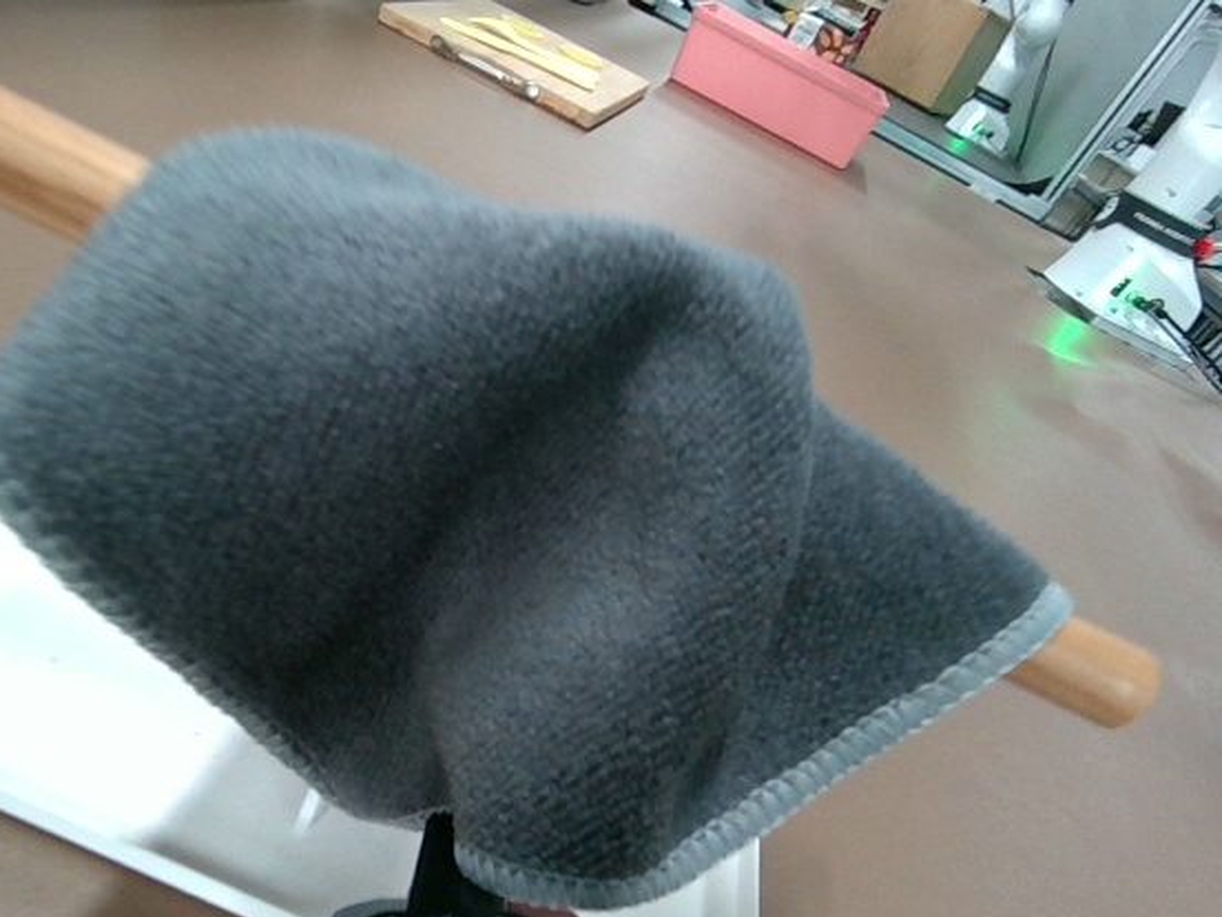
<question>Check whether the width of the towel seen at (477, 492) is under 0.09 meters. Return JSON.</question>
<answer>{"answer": false}</answer>
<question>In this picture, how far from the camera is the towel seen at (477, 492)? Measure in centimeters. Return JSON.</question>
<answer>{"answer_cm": 11.4}</answer>
